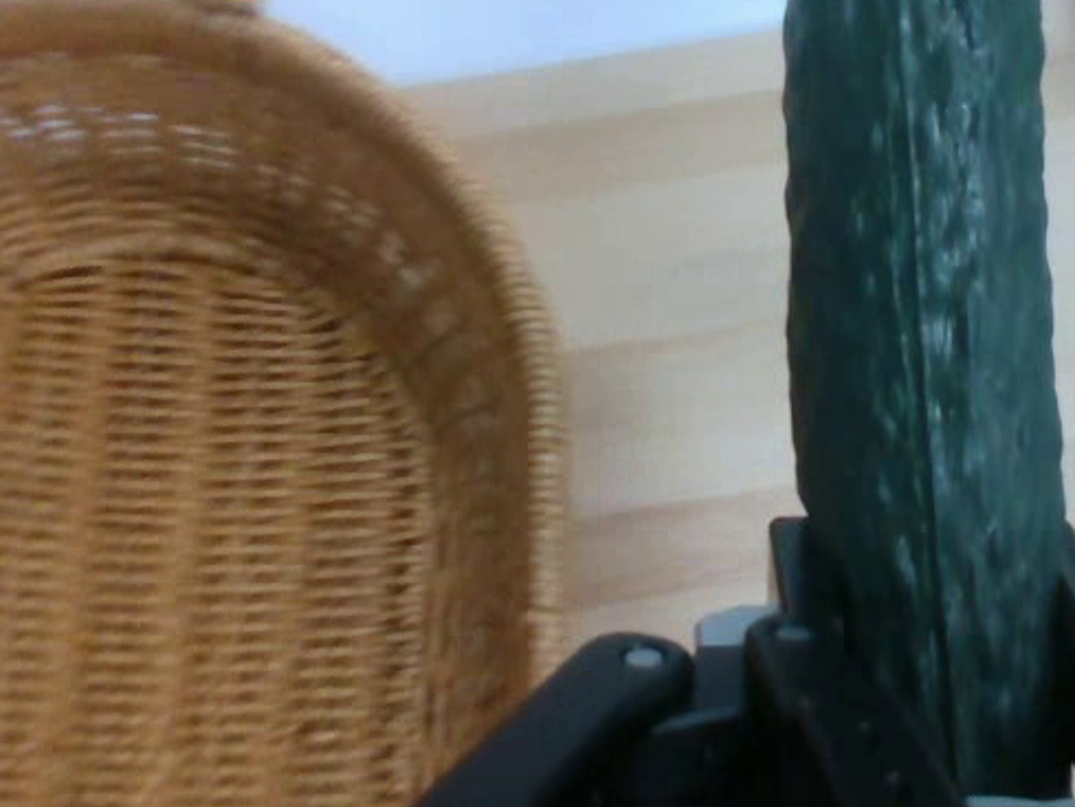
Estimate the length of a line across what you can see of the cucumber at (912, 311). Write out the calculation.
True size ≈ 3.1 cm
Endpoints: (788, 317), (1052, 305)
Size in the image = √((1052 − 788)² + (317 − 305)²) = 264 px
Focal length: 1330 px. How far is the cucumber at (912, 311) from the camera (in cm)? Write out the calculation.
Distance from the camera = focal length × true size / size in the image = 1330 × 3.1 / 264 = 15.6 cm
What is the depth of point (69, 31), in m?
0.341
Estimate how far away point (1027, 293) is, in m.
0.155
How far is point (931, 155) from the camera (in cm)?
15.0
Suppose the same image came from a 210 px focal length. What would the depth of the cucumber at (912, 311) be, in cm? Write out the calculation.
Distance from the camera = focal length × true size / size in the image = 210 × 3.1 / 264 = 2.5 cm
